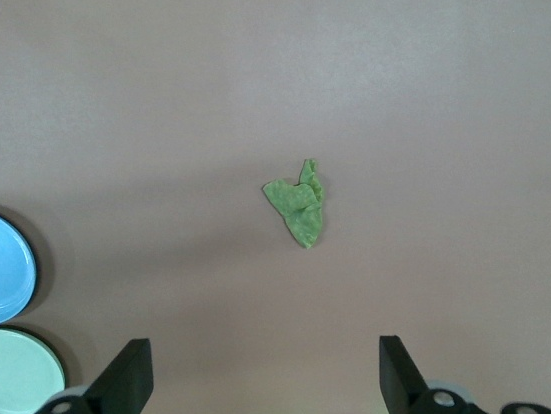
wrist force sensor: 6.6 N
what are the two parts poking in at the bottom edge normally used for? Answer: They're gripper fingers, used for grasping and holding objects.
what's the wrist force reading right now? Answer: 6.6 N
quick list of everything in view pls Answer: A crumpled green piece that looks like cloth or a leaf, a blue round item, a mint green round item and two black gripper fingers on a plain greyish surface.
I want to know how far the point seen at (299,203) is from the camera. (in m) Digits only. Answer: 0.581
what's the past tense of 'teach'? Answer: Taught
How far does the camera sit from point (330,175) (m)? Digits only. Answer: 0.589
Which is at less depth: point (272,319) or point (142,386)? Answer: point (142,386)
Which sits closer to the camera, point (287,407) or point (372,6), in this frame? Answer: point (372,6)
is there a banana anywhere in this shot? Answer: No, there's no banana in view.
